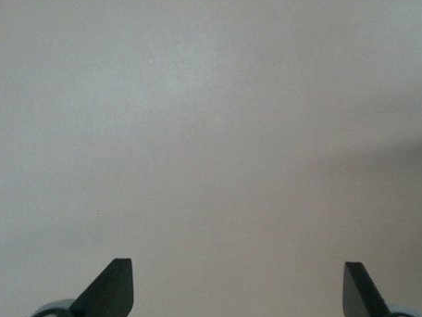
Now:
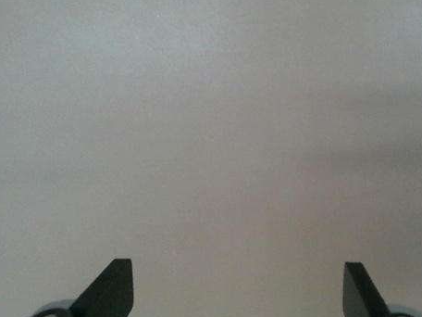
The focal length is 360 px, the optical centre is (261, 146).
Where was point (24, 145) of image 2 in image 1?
[41, 209]
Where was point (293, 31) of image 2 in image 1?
[285, 51]
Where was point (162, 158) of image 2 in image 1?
[176, 199]
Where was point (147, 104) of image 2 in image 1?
[153, 148]
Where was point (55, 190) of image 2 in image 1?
[77, 249]
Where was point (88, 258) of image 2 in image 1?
hidden
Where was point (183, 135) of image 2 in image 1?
[194, 174]
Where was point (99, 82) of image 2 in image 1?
[104, 135]
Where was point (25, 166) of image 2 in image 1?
[45, 230]
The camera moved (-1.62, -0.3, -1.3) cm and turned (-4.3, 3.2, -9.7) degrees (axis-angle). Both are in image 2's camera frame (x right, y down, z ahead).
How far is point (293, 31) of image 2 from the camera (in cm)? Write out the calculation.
Match in image 1: (285, 51)
Lens distortion: small
Without the rotation = (285, 51) rotated by (4.3, -3.2, 9.7) degrees = (284, 26)
Parallax in x = 284 − 293 = -9 px, too small to triangulate
Depth ≈ 55.5 cm
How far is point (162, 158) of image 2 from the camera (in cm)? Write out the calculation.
Match in image 1: (176, 199)
Lens distortion: small
Without the rotation = (176, 199) rotated by (4.3, -3.2, 9.7) degrees = (150, 156)
Parallax in x = 150 − 162 = -12 px
Pixels from centre = 150 − 261 = -111 px
Depth = (focal length × move right − pixels from centre × move ahead) / parallax = (360 × (-1.62) − (-111) × (-1.3)) / (-12) = (-583.2 − 144.3) / (-12) = -727.5 / (-12) = 60.6 cm
